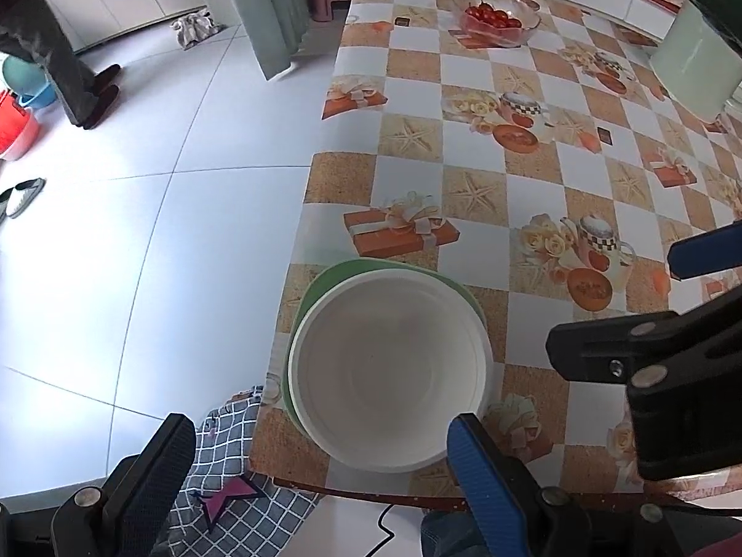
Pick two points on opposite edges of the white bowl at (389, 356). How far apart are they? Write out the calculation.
True size ~ 14.6 cm
Opposite edges: (318, 445), (458, 293)
Apparent size = sqrt((458 - 318)**2 + (445 - 293)**2) = 207 px
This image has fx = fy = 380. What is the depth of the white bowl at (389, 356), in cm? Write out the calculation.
Distance from the camera = focal length * true size / apparent size = 380 * 14.6 / 207 = 26.8 cm
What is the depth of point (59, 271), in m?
1.102
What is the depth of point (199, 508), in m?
0.746
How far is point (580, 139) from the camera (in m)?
0.310
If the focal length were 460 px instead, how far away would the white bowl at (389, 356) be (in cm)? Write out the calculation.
Distance from the camera = focal length * true size / apparent size = 460 * 14.6 / 207 = 32.4 cm
